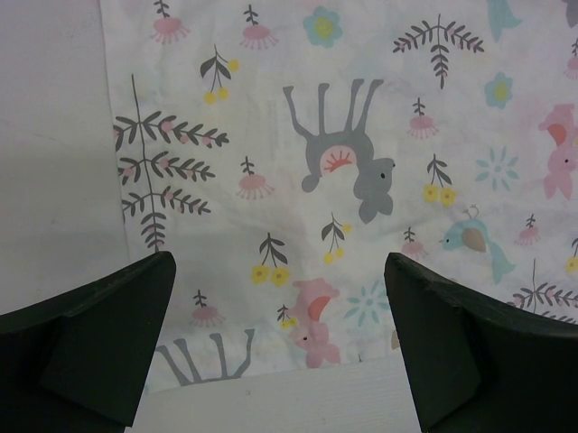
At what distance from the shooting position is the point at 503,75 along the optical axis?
266mm

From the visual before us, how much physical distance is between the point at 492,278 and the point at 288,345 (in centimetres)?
17.8

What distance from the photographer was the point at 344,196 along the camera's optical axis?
255mm

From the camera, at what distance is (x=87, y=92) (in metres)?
0.219

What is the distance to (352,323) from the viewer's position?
0.899 ft

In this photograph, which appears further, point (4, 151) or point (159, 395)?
point (159, 395)

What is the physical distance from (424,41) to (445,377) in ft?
0.783

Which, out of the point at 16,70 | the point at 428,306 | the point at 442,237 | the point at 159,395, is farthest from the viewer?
the point at 442,237

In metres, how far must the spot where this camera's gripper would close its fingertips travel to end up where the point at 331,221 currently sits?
0.113

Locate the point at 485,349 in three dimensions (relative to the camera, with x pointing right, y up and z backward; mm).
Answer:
(40, -27, -72)

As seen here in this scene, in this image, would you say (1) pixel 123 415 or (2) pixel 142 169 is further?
(2) pixel 142 169

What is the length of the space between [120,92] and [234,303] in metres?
0.160

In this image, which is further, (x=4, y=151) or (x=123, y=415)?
(x=4, y=151)

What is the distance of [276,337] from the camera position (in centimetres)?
26.4

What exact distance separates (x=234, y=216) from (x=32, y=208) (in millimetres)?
128

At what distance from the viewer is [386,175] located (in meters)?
0.259

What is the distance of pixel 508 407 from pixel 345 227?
19.4 cm

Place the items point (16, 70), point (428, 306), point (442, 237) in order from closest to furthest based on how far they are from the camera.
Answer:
1. point (428, 306)
2. point (16, 70)
3. point (442, 237)

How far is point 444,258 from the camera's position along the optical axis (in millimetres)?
280

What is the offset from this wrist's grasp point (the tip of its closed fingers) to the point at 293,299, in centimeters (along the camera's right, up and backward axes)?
(0.8, -4.1, -11.2)

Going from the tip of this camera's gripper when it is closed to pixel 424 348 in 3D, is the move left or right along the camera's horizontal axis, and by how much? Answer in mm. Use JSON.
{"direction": "right", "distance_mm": 46}

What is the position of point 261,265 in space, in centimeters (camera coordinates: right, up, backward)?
(-2.2, -3.2, -25.3)

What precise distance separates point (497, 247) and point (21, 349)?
312 mm

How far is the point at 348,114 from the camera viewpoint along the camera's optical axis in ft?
0.811

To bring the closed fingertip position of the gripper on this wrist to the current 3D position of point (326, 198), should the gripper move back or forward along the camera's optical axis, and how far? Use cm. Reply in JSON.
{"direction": "forward", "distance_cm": 10.3}

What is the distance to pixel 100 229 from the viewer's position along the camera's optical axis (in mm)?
232

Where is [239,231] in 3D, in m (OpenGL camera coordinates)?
(-0.036, -0.007, -0.246)
